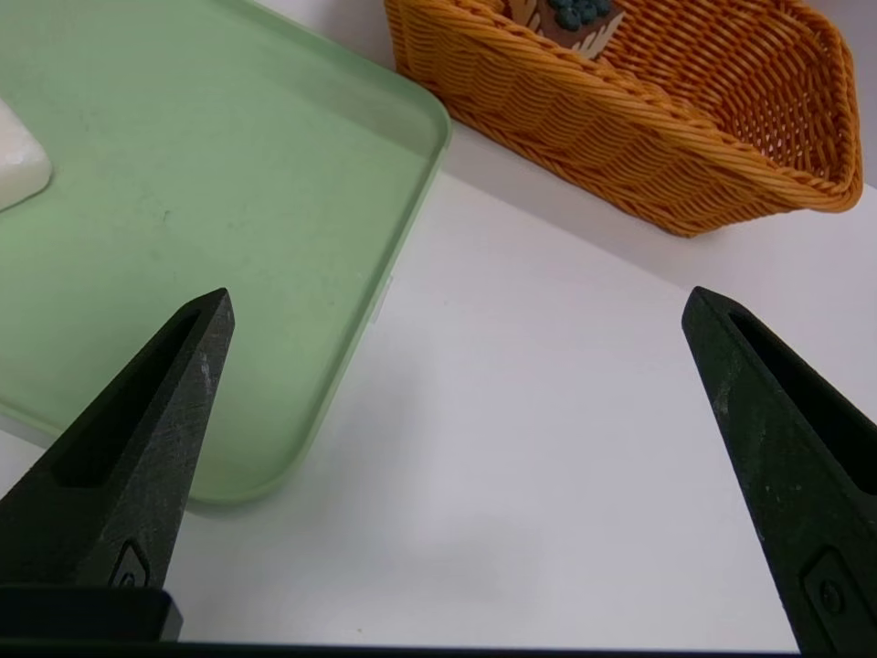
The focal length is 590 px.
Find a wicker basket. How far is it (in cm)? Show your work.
Location: (637, 138)
Edge pixels: (456, 118), (860, 118)
Apparent span = 860 - 456 = 404 px
Actual span: about 23.1 cm
Distance from the camera = focal length * actual span / apparent span = 590 * 23.1 / 404 = 33.7 cm
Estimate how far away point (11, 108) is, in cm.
28.4
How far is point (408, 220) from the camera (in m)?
0.318
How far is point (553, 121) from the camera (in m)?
0.331
